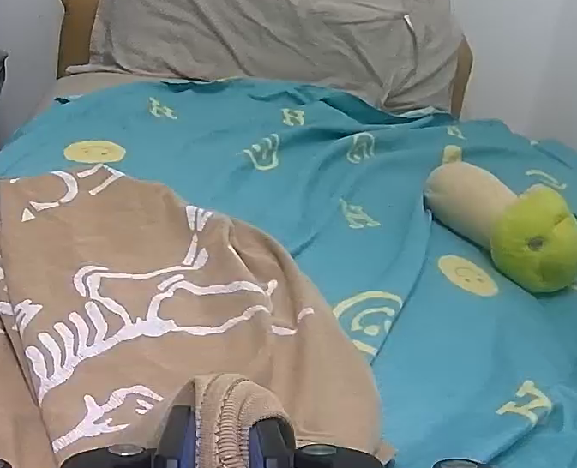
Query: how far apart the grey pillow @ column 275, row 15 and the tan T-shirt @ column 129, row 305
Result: 86.3 cm
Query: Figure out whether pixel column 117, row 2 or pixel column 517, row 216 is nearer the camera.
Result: Pixel column 517, row 216
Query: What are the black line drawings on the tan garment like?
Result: The line drawings are white, not black.
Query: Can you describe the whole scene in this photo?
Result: A bed is covered with a patterned cloth, with a pillow at the far end and a soft toy lying on the right. A tan garment with white line drawings is in the foreground, partly held up near the bottom edge by the gripper. Pale walls are visible behind the bed.
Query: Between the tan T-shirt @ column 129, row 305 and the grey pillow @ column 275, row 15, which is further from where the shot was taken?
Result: The grey pillow
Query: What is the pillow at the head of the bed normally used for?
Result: It is used to support the head while resting or sleeping.
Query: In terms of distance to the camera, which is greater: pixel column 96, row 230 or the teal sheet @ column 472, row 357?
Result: The teal sheet @ column 472, row 357
